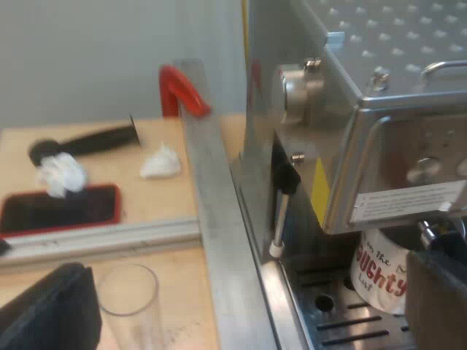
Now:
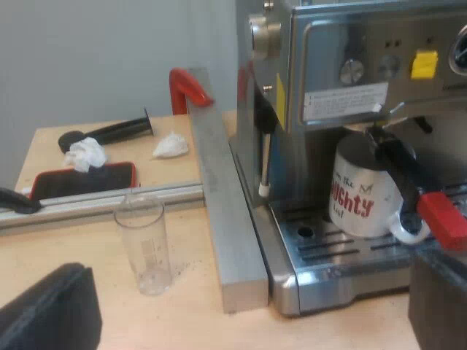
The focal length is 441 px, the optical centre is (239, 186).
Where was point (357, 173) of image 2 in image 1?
[395, 252]
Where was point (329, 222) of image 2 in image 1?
[351, 289]
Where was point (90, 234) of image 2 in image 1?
hidden
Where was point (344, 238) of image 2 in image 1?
[369, 314]
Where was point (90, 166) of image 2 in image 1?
[67, 190]
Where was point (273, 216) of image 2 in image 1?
[285, 278]
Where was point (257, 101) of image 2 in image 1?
[277, 155]
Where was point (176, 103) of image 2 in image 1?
[167, 104]
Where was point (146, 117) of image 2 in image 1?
[131, 125]
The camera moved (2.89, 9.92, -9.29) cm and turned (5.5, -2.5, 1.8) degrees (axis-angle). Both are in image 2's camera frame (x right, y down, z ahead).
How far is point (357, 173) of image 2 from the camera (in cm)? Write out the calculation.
Match in image 1: (395, 252)
Lens distortion: small
With the camera's turn undone = (395, 252) rotated by (-5.5, 2.5, -1.8) degrees = (423, 292)
Shift in y = 292 − 173 = 119 px
Pixels from centre = 292 − 186 = 106 px
Depth = (focal length × move down − pixels from centre × move ahead) / shift = (441 × 9.92 − 106 × (-9.29)) / 119 = (4374.72 − (-984.74)) / 119 = 5359.46 / 119 = 45.0 cm
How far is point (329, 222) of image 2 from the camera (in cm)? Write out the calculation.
Match in image 1: (351, 289)
Lens distortion: small
With the camera's turn undone = (351, 289) rotated by (-5.5, 2.5, -1.8) degrees = (379, 332)
Shift in y = 332 − 222 = 110 px
Pixels from centre = 332 − 186 = 146 px
Depth = (focal length × move down − pixels from centre × move ahead) / shift = (441 × 9.92 − 146 × (-9.29)) / 110 = (4374.72 − (-1356.34)) / 110 = 5731.06 / 110 = 52.1 cm
